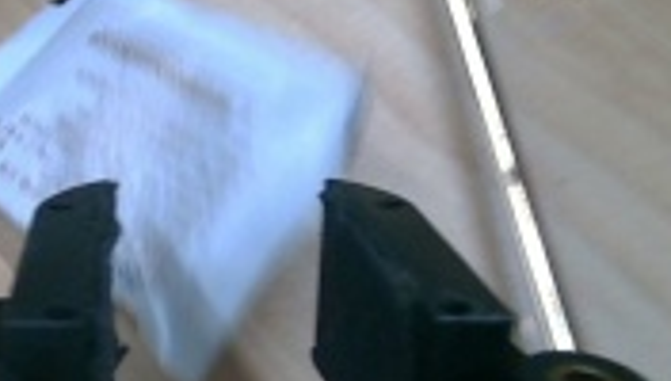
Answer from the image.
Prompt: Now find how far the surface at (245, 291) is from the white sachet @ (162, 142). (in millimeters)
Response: 28 mm

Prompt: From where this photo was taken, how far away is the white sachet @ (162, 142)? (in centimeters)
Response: 13 cm

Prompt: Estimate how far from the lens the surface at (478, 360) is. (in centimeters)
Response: 7 cm

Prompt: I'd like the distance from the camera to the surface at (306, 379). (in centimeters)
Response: 13 cm

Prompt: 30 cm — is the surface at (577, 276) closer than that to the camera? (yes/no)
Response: Yes

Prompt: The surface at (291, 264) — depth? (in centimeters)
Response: 13 cm

